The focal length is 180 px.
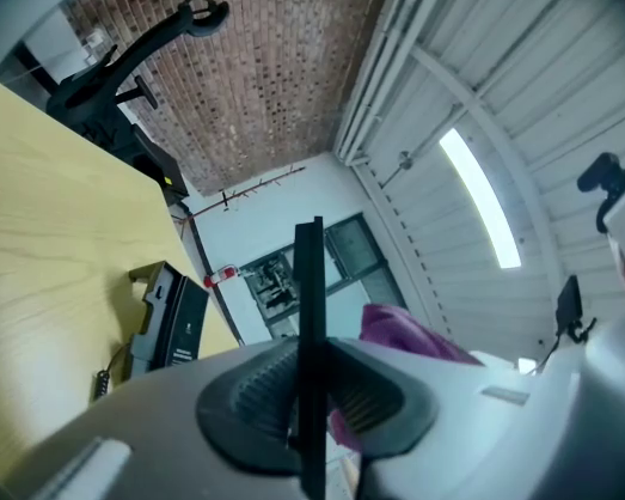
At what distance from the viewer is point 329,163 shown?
2554mm

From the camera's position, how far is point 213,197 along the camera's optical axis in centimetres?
223.5

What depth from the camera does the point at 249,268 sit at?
232.5 centimetres

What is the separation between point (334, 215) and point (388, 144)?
1131mm

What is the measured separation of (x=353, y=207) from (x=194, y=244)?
2206 millimetres

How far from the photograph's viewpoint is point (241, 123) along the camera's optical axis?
1.403 m

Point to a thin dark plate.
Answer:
(308, 312)

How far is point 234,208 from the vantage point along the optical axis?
2.281 metres

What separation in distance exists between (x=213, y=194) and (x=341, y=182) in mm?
1783

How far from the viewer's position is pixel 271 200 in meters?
2.358

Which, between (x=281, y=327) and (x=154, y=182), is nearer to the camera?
(x=154, y=182)

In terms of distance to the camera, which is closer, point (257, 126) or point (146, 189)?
point (146, 189)

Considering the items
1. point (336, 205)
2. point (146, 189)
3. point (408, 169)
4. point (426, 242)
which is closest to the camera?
point (146, 189)

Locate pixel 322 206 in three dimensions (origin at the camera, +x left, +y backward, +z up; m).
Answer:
(-0.131, -2.423, 0.594)

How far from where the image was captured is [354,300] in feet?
8.047

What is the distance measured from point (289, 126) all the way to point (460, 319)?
3061 millimetres

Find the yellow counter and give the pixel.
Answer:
[20, 229]

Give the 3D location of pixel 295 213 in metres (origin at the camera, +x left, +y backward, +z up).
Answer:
(0.220, -2.366, 0.485)

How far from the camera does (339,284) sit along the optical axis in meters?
2.458
